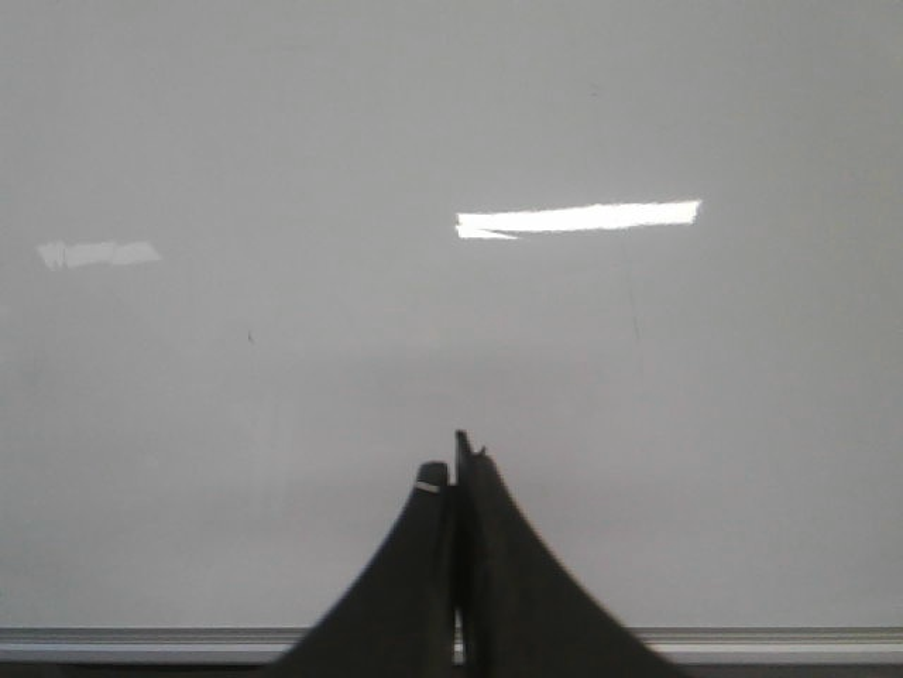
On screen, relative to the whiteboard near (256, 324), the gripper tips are lower.
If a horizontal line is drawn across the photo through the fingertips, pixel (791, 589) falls below it.
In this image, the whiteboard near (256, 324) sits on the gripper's left.
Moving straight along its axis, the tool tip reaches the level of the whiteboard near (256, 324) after 0.243 m.
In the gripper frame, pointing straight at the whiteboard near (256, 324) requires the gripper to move down.
